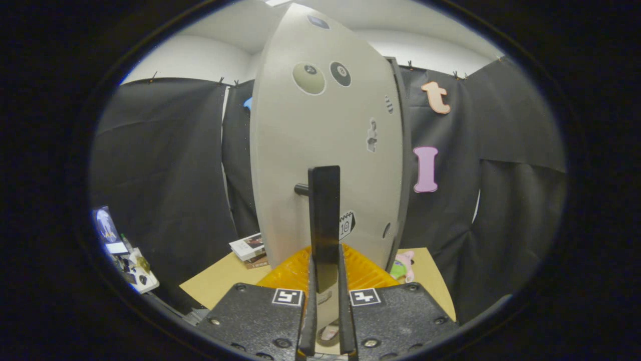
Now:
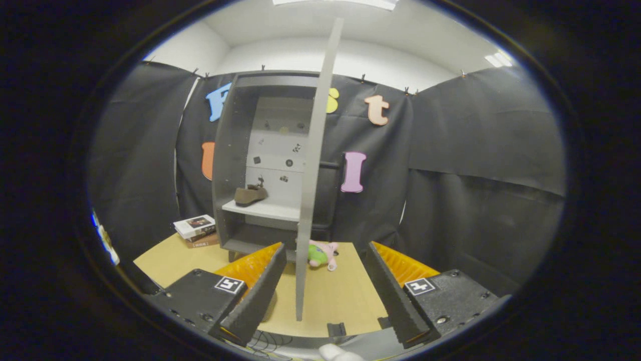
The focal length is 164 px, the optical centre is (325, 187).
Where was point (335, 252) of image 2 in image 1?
[412, 261]
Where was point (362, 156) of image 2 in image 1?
[434, 150]
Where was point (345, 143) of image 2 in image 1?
[414, 136]
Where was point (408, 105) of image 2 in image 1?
[464, 90]
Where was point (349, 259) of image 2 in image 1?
[425, 267]
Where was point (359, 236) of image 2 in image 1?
[432, 239]
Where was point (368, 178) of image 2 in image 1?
[442, 174]
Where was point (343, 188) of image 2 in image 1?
[417, 189]
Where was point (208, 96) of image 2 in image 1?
[246, 104]
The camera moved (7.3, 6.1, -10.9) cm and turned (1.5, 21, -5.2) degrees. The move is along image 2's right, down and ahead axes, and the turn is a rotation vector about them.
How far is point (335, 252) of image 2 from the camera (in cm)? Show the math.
Match in image 1: (412, 261)
Lens distortion: too large to triangulate
Estimated depth ≈ 87.7 cm
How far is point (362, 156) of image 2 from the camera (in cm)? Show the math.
Match in image 1: (434, 150)
Lens distortion: too large to triangulate
Estimated depth ≈ 107.6 cm
